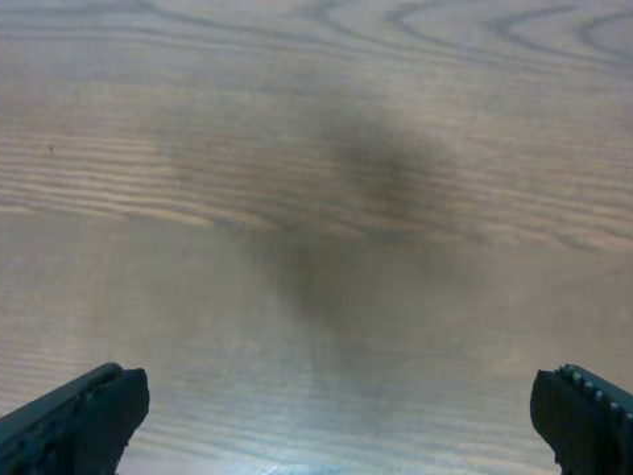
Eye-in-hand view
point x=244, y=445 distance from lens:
31.7cm.
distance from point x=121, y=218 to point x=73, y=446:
34.2cm.
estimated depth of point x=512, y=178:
38.2cm.
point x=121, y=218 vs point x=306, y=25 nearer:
Point x=121, y=218.
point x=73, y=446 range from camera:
7.2cm.
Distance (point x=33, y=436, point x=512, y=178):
39.5cm.
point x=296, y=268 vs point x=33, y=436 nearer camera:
Point x=33, y=436.
